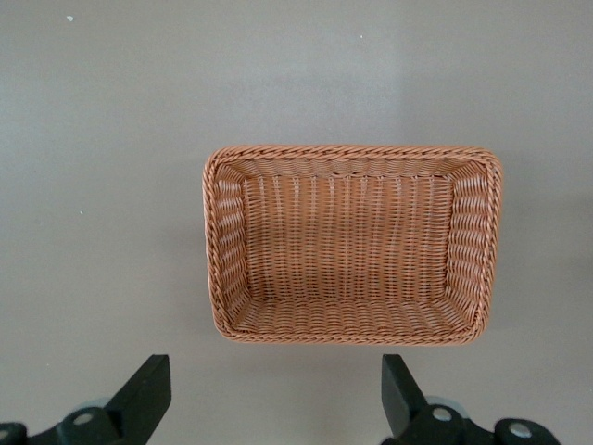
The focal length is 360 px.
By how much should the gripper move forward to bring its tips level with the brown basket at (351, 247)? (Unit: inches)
The brown basket at (351, 247) is 12.6 inches ahead.
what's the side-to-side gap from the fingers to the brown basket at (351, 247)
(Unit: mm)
For the brown basket at (351, 247): 80 millimeters right.
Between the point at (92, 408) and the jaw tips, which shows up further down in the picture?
The point at (92, 408) is further down in the picture.
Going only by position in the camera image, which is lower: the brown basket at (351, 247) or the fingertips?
In the camera image, the fingertips appear lower than the brown basket at (351, 247).
